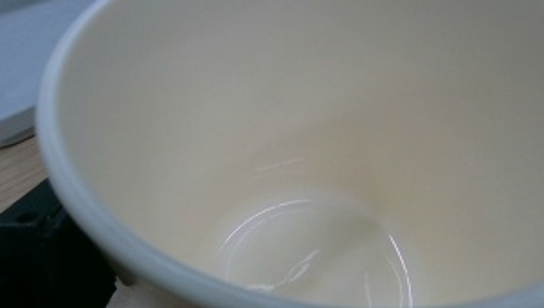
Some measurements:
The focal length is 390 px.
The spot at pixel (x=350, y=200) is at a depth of 0.128 m.
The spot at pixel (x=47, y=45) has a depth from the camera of 0.189 m.
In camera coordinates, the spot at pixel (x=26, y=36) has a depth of 0.194 m.
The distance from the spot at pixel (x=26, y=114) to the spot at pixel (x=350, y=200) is 0.134 m.
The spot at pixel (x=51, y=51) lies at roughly 0.187 m from the camera.
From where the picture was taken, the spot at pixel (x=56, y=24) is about 0.201 m away.
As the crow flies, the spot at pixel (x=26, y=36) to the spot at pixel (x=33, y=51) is 0.014 m.
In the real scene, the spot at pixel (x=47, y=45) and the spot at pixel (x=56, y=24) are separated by 0.018 m, point to point.
